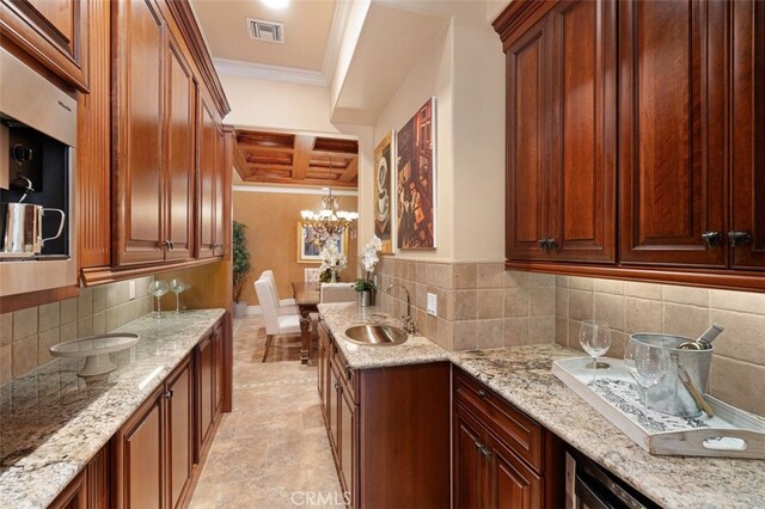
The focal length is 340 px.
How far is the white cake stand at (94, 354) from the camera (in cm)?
131.8
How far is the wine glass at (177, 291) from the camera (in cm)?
263.0
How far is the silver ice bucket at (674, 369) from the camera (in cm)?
99.0
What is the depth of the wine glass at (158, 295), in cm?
246.7
